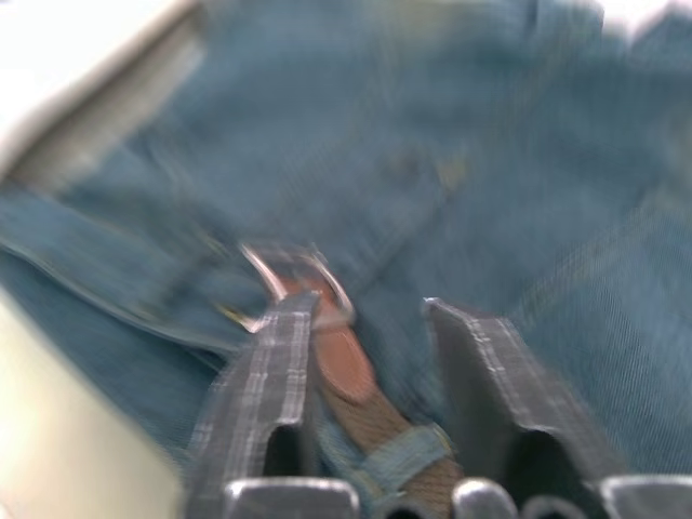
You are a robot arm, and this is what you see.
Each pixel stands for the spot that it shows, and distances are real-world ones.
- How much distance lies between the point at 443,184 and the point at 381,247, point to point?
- 5.4 centimetres.
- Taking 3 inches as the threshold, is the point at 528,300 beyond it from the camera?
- Yes.
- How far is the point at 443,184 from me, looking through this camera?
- 23.8 centimetres.
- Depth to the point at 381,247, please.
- 22.0 centimetres.
